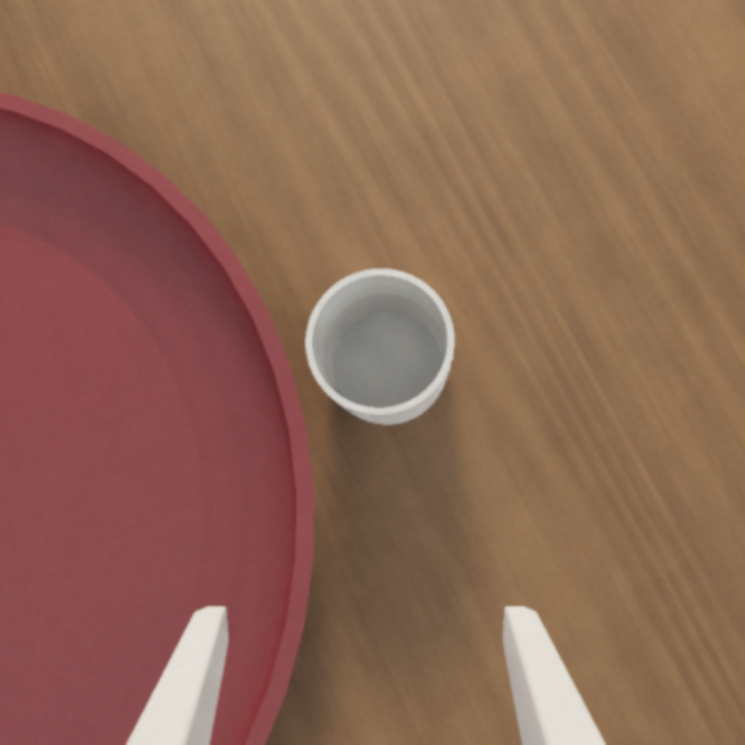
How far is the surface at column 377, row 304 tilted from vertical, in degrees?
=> 4
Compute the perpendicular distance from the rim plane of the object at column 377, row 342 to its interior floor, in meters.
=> 0.034
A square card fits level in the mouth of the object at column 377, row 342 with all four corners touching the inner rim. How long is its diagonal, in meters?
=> 0.034
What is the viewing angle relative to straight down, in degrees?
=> 11
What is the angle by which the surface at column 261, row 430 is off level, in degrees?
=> 29
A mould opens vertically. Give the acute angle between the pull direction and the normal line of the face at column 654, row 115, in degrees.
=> 0
